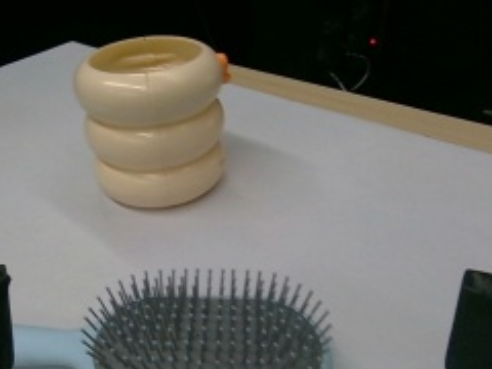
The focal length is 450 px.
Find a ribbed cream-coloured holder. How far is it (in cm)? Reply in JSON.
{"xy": [150, 78], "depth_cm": 27.3}
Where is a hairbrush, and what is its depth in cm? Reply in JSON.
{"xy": [201, 347], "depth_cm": 20.5}
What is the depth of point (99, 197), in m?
0.352
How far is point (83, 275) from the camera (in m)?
0.286
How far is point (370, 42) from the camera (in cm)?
159.7
